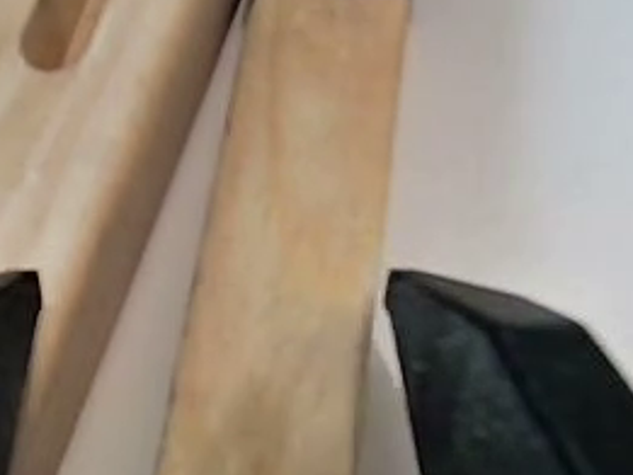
Measured from the camera, the point at (428, 61) is 125 millimetres away.
The picture puts the short black-ended crossbar at (289, 258) at a depth of 103 millimetres.
In the real scene, the point at (428, 61) and the short black-ended crossbar at (289, 258) are separated by 44 millimetres, point to point.
The range from the camera to the point at (127, 73) is 103 millimetres.
The scene depth at the point at (532, 464) is 64 millimetres.
Looking through the camera, the point at (105, 59) is about 104 millimetres away.
